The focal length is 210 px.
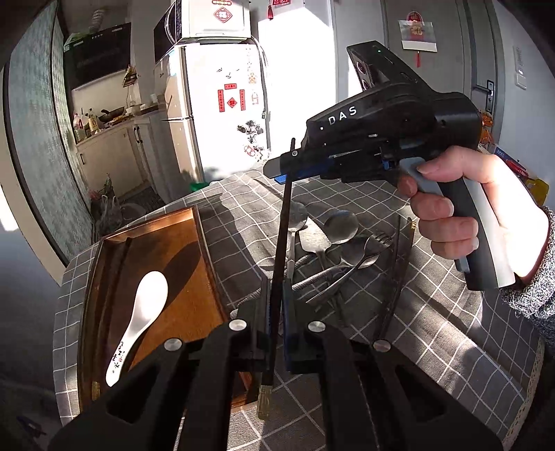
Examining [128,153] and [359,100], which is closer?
[359,100]

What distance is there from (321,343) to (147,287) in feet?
0.634

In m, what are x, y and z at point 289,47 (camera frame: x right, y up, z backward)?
(0.063, 0.817, -0.696)

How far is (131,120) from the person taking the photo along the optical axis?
1.435m

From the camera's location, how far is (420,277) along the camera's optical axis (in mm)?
209

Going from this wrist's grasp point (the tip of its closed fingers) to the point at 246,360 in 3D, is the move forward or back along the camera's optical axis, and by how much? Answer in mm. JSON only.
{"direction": "back", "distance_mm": 66}

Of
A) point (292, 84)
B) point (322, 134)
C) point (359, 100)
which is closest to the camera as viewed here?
point (359, 100)

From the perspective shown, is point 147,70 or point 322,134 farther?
point 147,70

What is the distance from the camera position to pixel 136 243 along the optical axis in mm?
277

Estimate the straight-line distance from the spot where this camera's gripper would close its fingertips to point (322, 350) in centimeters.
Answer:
6.6

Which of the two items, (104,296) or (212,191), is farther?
(212,191)

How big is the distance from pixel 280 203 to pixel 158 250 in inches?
7.94

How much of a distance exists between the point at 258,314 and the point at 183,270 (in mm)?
178

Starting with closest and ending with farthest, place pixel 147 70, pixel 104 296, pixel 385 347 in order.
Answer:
pixel 385 347 → pixel 104 296 → pixel 147 70

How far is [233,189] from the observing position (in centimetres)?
40.4

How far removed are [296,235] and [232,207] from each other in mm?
128

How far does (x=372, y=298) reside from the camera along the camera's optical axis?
0.650 ft

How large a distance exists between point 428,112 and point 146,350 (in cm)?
28.9

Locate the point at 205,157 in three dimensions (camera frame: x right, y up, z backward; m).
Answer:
(-0.296, 0.305, -0.836)

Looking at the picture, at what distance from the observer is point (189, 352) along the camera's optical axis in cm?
6.6

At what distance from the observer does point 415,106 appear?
0.087 meters

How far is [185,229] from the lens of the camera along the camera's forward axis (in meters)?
0.294

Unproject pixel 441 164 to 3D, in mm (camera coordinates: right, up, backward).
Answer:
(105, 41, -100)

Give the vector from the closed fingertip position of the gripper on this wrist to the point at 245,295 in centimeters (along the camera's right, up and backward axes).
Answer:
(-3.2, -3.5, -8.6)

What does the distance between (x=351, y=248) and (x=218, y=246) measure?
0.173m

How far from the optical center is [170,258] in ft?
0.819

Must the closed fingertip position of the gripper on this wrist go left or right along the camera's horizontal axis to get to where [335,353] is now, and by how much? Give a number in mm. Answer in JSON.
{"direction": "right", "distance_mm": 21}
